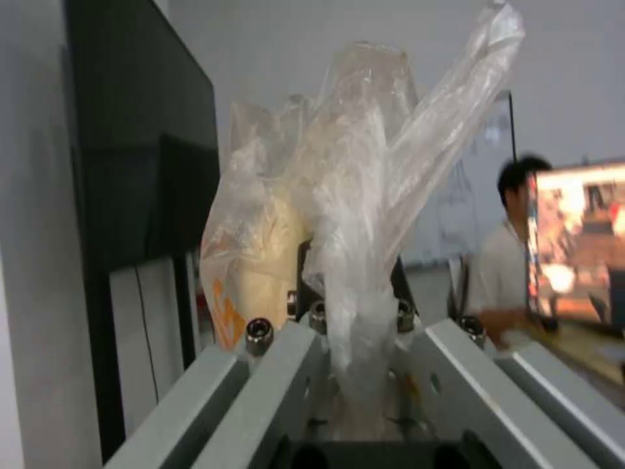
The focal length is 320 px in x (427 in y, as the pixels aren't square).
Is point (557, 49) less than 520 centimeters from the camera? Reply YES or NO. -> YES.
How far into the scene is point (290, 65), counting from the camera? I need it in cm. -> 277.0 centimeters.
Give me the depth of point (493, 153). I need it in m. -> 2.725 meters.
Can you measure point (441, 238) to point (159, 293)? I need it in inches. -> 89.3 inches.
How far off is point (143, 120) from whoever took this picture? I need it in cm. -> 83.7 centimeters.
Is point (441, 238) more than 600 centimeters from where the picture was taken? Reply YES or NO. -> NO.
